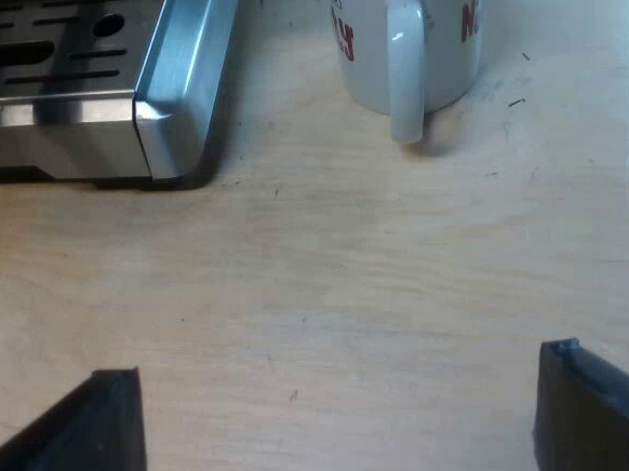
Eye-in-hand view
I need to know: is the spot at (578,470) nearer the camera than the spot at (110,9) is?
Yes.
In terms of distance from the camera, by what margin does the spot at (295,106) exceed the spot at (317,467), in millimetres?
About 122mm.
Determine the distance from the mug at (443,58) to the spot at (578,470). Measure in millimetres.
About 282mm.
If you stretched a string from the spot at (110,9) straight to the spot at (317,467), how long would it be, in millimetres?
About 275mm.
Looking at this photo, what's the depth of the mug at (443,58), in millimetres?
About 344mm.
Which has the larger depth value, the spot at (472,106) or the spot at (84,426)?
The spot at (472,106).
